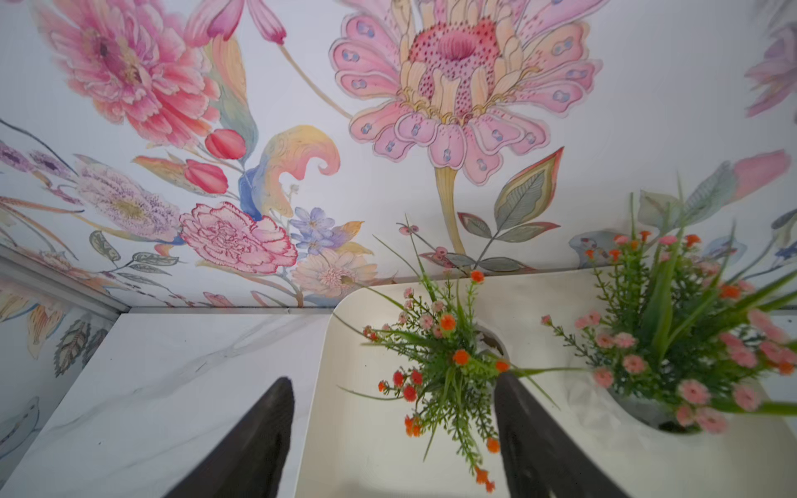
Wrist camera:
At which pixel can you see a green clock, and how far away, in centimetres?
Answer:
This image doesn't seem to have a green clock in it.
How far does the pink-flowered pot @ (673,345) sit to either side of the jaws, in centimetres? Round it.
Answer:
Right: 18 centimetres
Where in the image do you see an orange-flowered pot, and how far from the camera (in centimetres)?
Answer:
(448,366), 19 centimetres
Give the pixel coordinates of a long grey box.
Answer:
I can't answer that: there isn't a long grey box in the photo.
